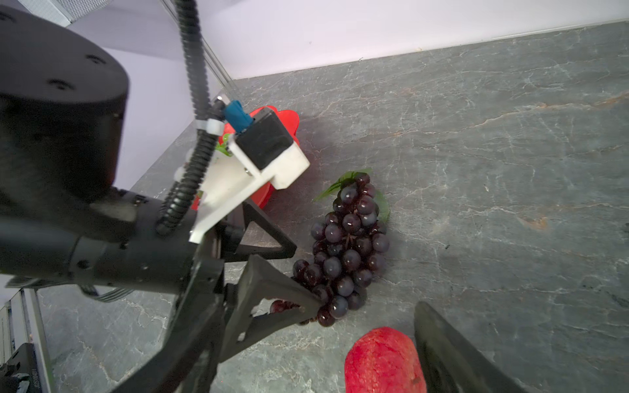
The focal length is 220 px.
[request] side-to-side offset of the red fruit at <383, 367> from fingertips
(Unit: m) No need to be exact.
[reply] right: 0.04 m
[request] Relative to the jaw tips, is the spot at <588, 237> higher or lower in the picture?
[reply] higher
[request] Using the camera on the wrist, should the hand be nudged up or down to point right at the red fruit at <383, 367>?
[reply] down
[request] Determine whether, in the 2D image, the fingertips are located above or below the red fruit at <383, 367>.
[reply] above
